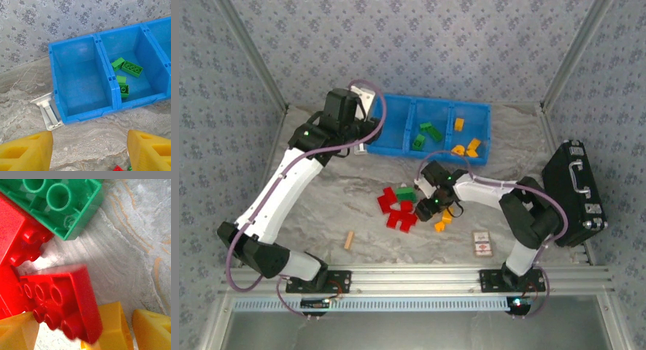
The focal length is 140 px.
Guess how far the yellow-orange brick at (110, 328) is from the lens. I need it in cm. 6.7 centimetres
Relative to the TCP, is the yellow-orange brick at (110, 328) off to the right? Yes
